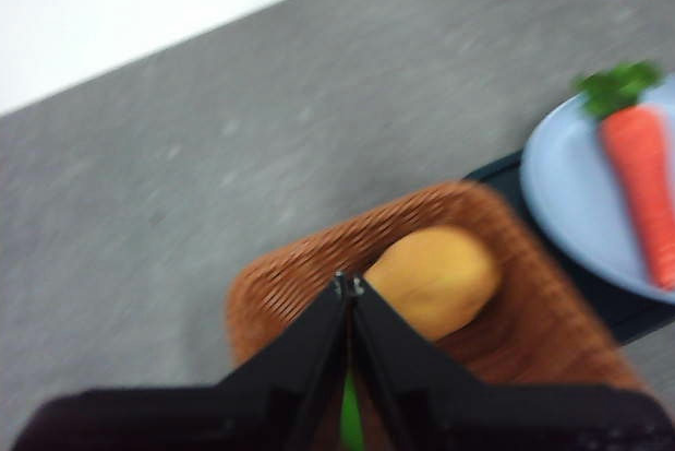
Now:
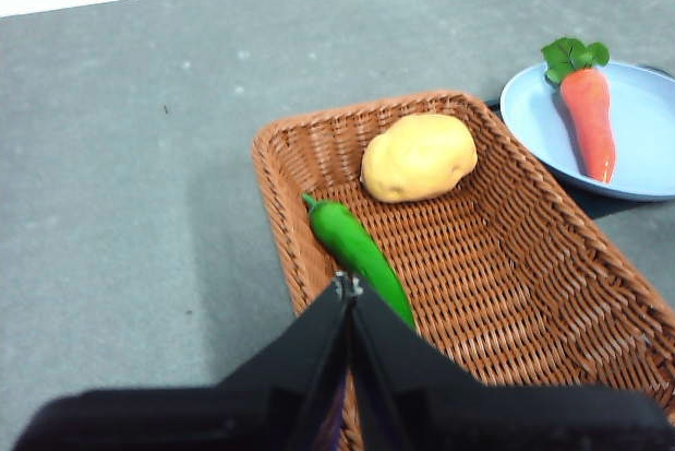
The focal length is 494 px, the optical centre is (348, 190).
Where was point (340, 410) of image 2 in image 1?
on the gripper
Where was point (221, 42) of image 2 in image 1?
[207, 113]
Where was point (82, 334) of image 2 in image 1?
out of view
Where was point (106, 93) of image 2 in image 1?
[96, 206]
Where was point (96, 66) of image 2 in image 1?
[85, 169]
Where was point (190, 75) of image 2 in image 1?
[177, 167]
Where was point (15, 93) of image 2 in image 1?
[12, 219]
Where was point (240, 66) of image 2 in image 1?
[228, 144]
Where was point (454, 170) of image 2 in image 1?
[462, 305]
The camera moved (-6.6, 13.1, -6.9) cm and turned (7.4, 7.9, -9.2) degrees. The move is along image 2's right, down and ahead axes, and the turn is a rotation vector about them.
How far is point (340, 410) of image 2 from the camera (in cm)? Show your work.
Match in image 1: it moves with the camera, so can't triangulate
Depth ≈ 11.2 cm
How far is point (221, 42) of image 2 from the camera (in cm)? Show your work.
Match in image 1: (207, 113)
Lens distortion: small
Corrected for the turn = (207, 113) rotated by (-7.4, -7.9, 9.2) degrees = (143, 147)
Shift in y = 147 - 42 = 105 px
Pixels from centre = 147 - 190 = -43 px
Depth = (focal length × move down - pixels from centre × move ahead) / shift = (494 × 13.1 - (-43) × (-6.9)) / 105 = (6471.4 - 296.7) / 105 = 6174.7 / 105 = 58.8 cm
